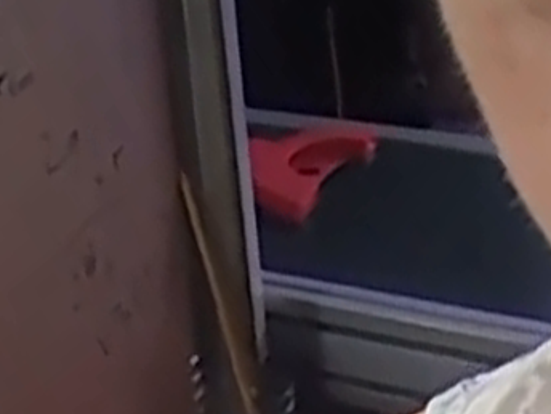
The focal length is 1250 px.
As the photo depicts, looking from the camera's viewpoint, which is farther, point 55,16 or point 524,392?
point 55,16

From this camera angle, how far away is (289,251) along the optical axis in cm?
107.3

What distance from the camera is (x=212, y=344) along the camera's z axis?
0.791 meters

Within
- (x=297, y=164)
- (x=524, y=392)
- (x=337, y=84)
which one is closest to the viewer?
(x=524, y=392)

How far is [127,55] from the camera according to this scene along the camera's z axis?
658 mm

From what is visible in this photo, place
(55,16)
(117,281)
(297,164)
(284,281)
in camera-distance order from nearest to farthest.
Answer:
1. (55,16)
2. (117,281)
3. (284,281)
4. (297,164)

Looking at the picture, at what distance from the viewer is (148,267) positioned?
0.712 meters

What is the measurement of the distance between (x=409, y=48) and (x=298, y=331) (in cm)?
85.1

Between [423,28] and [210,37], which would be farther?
[423,28]

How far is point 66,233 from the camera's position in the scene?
62.3 cm

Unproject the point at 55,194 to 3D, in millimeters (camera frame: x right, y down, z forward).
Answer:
(-108, -6, 606)

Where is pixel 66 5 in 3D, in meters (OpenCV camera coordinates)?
(-0.099, -0.095, 0.586)

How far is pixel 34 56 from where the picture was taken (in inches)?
22.20

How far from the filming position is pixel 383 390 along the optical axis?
37.57 inches

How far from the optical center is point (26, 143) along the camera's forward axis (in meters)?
0.572

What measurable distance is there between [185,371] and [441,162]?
50.1cm

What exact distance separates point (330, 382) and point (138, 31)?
14.48 inches

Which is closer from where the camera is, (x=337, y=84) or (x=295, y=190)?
(x=295, y=190)

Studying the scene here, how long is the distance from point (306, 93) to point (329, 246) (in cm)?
55.9

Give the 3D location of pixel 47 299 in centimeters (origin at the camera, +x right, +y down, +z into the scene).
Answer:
(-11.3, 4.6, 61.7)

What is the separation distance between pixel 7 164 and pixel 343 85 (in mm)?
1126

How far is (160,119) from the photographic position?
707mm

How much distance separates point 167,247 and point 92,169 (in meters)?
0.110
